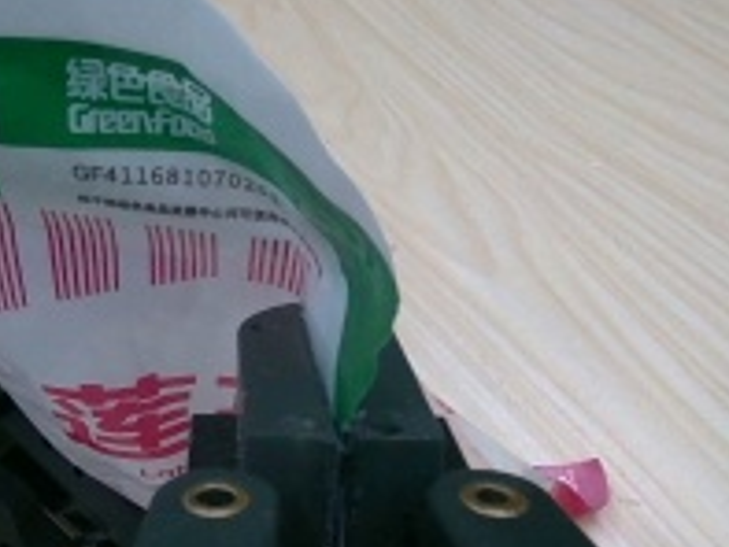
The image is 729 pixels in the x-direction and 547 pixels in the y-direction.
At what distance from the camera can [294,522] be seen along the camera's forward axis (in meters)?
0.079

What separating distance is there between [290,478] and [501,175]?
0.896 ft

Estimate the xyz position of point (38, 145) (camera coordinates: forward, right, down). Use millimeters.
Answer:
(91, -38, -15)

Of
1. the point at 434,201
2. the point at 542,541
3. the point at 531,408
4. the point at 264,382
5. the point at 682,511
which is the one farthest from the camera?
the point at 434,201

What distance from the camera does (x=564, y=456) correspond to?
251 millimetres

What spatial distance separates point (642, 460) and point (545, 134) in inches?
6.12

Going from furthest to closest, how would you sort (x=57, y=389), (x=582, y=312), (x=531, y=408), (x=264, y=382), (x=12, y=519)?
(x=582, y=312) → (x=531, y=408) → (x=12, y=519) → (x=57, y=389) → (x=264, y=382)

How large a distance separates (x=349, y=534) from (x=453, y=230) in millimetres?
242

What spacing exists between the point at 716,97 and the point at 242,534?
360 mm

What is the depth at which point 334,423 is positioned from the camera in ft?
0.277

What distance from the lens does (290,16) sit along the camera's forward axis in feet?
1.391

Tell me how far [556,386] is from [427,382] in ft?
0.134

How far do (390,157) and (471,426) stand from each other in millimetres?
134

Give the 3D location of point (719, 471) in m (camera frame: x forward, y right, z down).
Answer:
(0.250, 0.103, 0.059)

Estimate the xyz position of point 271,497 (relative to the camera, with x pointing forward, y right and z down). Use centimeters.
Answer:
(7.1, -0.8, 2.0)

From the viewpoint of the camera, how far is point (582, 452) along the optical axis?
25.3 cm

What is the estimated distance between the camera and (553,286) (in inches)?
11.75

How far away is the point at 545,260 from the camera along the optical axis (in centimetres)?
30.7

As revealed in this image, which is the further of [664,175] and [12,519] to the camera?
[664,175]

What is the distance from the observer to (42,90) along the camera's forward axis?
0.087 meters

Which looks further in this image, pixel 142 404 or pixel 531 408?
pixel 531 408

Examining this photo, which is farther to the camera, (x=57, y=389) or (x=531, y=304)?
(x=531, y=304)

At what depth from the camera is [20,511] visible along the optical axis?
165 mm
